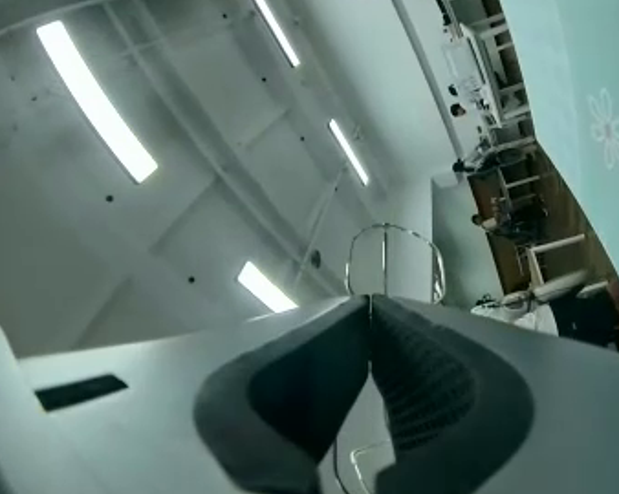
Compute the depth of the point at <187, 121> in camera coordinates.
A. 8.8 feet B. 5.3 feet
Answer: A
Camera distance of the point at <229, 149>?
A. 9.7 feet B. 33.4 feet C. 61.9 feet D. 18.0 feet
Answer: A
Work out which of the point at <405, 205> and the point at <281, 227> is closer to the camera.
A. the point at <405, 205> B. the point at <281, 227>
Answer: B
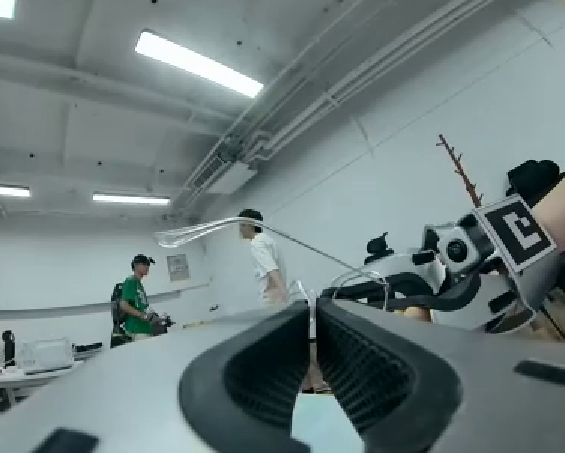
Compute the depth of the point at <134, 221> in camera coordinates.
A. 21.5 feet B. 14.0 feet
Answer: B
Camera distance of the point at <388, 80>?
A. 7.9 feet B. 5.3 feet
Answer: A
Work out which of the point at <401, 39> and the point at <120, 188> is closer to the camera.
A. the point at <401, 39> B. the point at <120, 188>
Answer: A
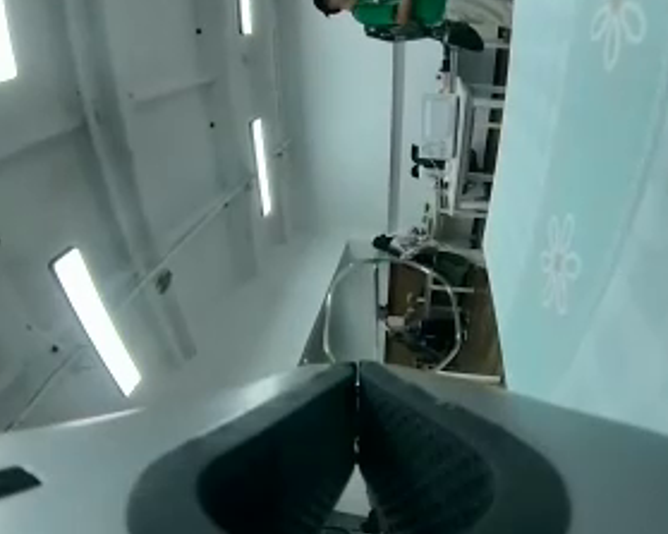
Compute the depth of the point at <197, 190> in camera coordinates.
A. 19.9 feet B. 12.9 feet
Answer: B
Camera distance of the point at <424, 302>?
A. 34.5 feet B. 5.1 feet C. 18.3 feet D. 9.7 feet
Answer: C
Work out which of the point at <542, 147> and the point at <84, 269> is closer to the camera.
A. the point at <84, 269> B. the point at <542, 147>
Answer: B
